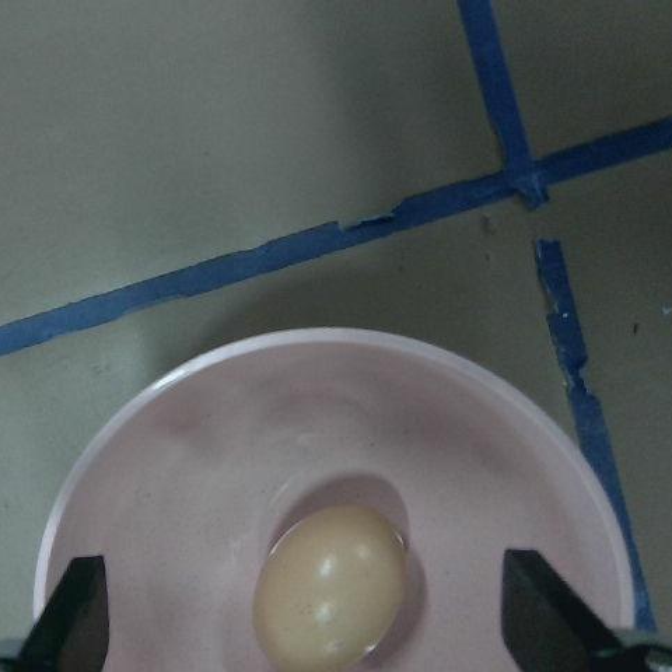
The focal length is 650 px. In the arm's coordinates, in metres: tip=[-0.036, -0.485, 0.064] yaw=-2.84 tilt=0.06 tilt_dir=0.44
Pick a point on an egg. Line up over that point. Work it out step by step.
Egg: at (331, 584)
Where the gripper would land: (296, 483)
Error right in the image: about 0.010 m
Error up in the image: about -0.021 m
Image right, in the arm's axes = (cos(yaw), sin(yaw)) = (cos(-2.84), sin(-2.84)) = (-0.955, -0.297)
Image up, in the arm's axes = (-sin(yaw), cos(yaw)) = (0.297, -0.955)
Move = error right * image right + error up * image up = 0.010 * (-0.955, -0.297) + (-0.021) * (0.297, -0.955) = (-0.016, 0.017) m
Target = tip + move = (-0.036, -0.485) + (-0.016, 0.017) = (-0.052, -0.468) m
Length of the move = sqrt((-0.016)^2 + 0.017^2) = 0.023 m
Lined up already (within 0.02 m)? 0.023 >= 0.02, so no
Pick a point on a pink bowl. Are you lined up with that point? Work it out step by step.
Pink bowl: at (280, 426)
Where the gripper would land: (296, 483)
Error right in the image: about -0.005 m
Error up in the image: about 0.020 m
Image right, in the arm's axes = (cos(yaw), sin(yaw)) = (cos(-2.84), sin(-2.84)) = (-0.955, -0.297)
Image up, in the arm's axes = (-sin(yaw), cos(yaw)) = (0.297, -0.955)
Move = error right * image right + error up * image up = -0.005 * (-0.955, -0.297) + 0.020 * (0.297, -0.955) = (0.011, -0.018) m
Target = tip + move = (-0.036, -0.485) + (0.011, -0.018) = (-0.025, -0.503) m
Length of the move = sqrt(0.011^2 + (-0.018)^2) = 0.021 m
Lined up (within 0.02 m)? 0.021 >= 0.02, so no
